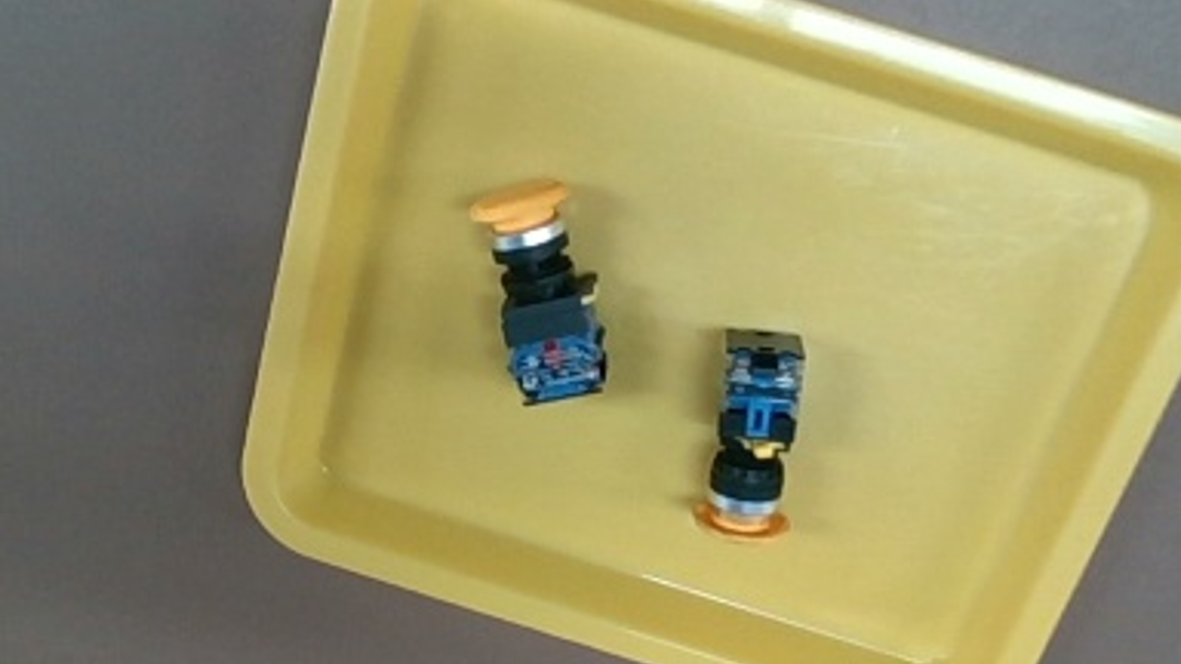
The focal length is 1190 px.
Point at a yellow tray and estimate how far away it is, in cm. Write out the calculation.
Pixel: (991, 244)
Endpoints: (295, 198), (1134, 460)
Size in pixels = √((1134 − 295)² + (460 − 198)²) = 879 px
Actual size ≈ 33.0 cm
Depth = focal length × actual size / size in pixels = 1190 × 33.0 / 879 = 44.7 cm
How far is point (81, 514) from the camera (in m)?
0.539
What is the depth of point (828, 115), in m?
0.440
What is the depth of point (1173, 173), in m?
0.413
